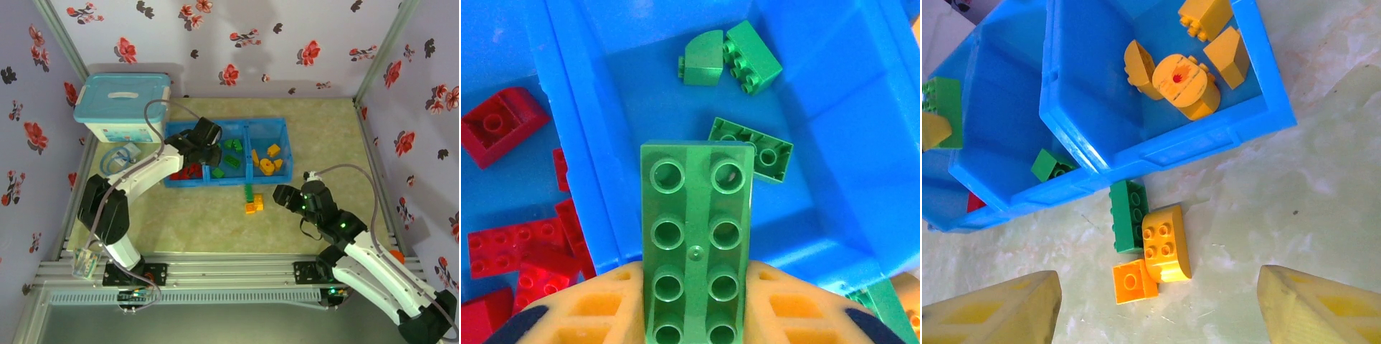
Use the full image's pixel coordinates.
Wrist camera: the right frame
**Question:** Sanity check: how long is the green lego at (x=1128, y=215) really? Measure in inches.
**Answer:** Somewhere around 2.5 inches.

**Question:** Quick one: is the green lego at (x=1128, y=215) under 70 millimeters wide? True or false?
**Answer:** true

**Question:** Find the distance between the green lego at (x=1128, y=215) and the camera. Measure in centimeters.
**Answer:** Around 24.3 centimeters.

